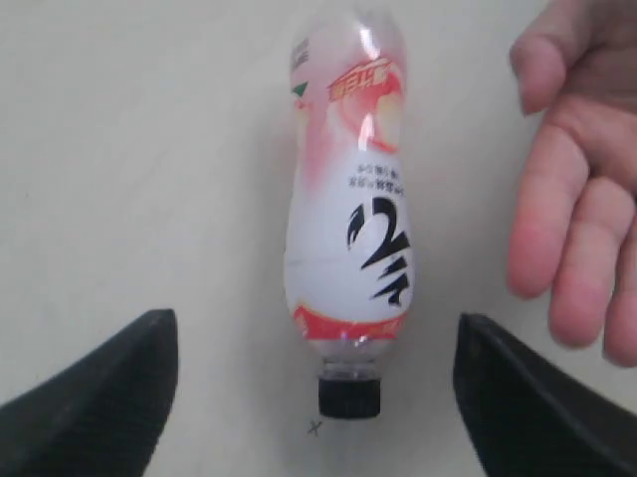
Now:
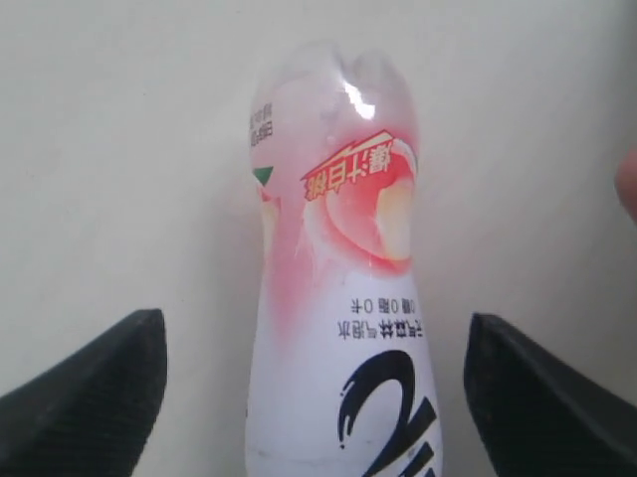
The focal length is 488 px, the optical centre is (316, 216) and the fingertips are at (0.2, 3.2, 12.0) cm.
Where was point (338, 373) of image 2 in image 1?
[347, 207]
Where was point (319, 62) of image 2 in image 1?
[343, 12]
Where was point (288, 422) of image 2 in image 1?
[314, 238]
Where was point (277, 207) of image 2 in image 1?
[309, 109]
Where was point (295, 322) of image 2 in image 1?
[320, 179]
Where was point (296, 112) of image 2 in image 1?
[325, 42]
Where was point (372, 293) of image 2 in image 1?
[372, 162]
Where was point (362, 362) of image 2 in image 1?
[363, 201]
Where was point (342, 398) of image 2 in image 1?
[350, 222]
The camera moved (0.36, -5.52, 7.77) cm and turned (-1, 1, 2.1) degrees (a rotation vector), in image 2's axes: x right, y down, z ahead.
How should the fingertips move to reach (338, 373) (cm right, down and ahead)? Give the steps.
Same point in image 1: (347, 207)
Lens distortion: small
With the camera's turn undone = (347, 207) rotated by (1, -1, -2.1) degrees = (338, 198)
Parallax in y = 198 − 373 = -175 px
Pixels from centre = 198 − 216 = -18 px
Depth = (focal length × move down − pixels from centre × move ahead) / parallax = (488 × (-5.52) − (-18) × 7.77) / (-175) = (-2693.76 − (-139.86)) / (-175) = -2553.9 / (-175) = 14.6 cm
Right of the camera = (x − centre x) × depth / focal length = (338 − 316) × 14.6 / 488 = 0.7 cm
Down from the camera = (y − centre y) × depth / focal length = (373 − 216) × 14.6 / 488 = 4.7 cm
From the fingertips = (right, down, depth) − fingertips = (0.7, 4.7, 14.6) − (0.2, 3.2, 12.0) = (0.5, 1.5, 2.6) cm
Between the fingers? no
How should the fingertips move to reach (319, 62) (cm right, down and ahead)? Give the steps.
Same point in image 1: (343, 12)
Lens distortion: small
With the camera's turn undone = (343, 12) rotated by (1, -1, -2.1) degrees = (327, 1)
Parallax in y = 1 − 62 = -61 px
Pixels from centre = 1 − 216 = -215 px
Depth = (focal length × move down − pixels from centre × move ahead) / parallax = (488 × (-5.52) − (-215) × 7.77) / (-61) = (-2693.76 − (-1670.55)) / (-61) = -1023.21 / (-61) = 16.8 cm
Right of the camera = (x − centre x) × depth / focal length = (319 − 316) × 16.8 / 488 = 0.1 cm
Down from the camera = (y − centre y) × depth / focal length = (62 − 216) × 16.8 / 488 = -5.3 cm
From the fingertips = (right, down, depth) − fingertips = (0.1, -5.3, 16.8) − (0.2, 3.2, 12.0) = (-0.1, -8.5, 4.8) cm
Between the fingers? no
